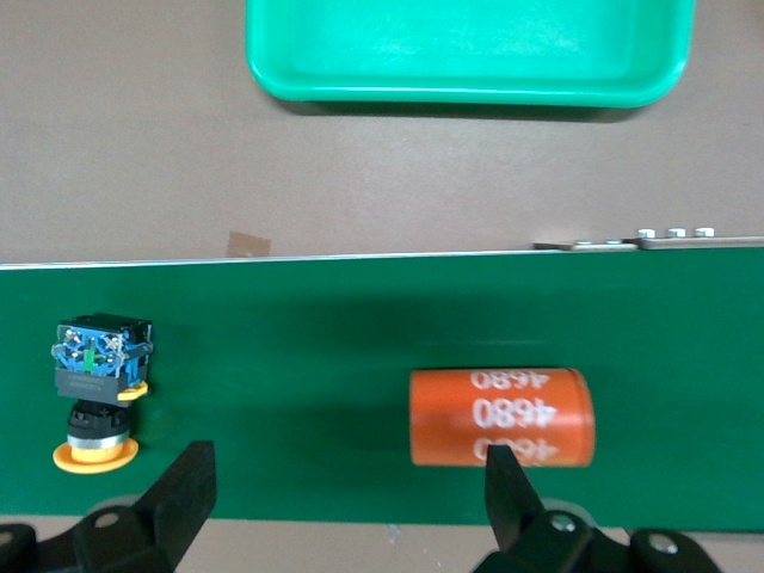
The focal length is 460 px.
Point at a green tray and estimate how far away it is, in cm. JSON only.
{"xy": [558, 53], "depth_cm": 28.0}
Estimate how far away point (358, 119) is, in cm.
29.6
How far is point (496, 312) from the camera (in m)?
0.234
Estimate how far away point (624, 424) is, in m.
0.238
